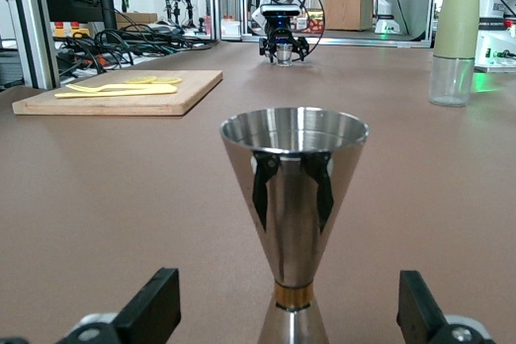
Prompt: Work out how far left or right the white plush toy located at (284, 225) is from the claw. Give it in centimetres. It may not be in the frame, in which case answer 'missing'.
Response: missing

